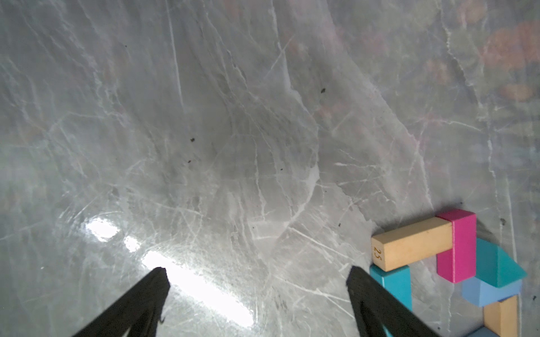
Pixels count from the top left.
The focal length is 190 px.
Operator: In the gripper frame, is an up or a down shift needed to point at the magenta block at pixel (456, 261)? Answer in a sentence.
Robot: In the gripper's own frame, the vertical direction toward the magenta block at pixel (456, 261) is down.
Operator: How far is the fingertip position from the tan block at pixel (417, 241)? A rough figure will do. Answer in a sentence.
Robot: From the end effector fingertips to the tan block at pixel (417, 241) it is 15 centimeters.
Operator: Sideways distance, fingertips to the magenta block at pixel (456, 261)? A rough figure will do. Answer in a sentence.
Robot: The left/right displacement of the magenta block at pixel (456, 261) relative to the tool tip is 18 centimeters to the right.
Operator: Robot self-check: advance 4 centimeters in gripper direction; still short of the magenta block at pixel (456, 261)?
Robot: Yes
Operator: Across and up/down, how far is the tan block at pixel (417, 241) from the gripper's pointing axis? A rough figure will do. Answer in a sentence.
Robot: To line the gripper up with the tan block at pixel (417, 241) in its own frame, it should move 14 centimeters to the right and 4 centimeters down.
